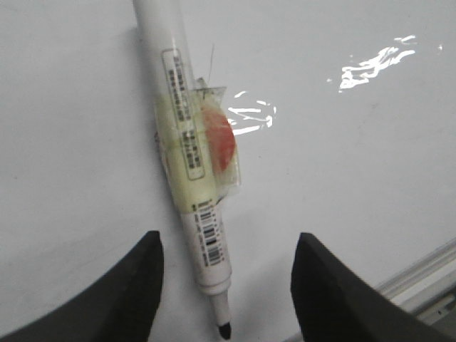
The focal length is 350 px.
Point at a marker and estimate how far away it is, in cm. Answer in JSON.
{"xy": [186, 151], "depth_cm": 12.1}
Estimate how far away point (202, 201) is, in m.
0.124
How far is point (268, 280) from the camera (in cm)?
15.9
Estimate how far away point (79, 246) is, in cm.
13.7
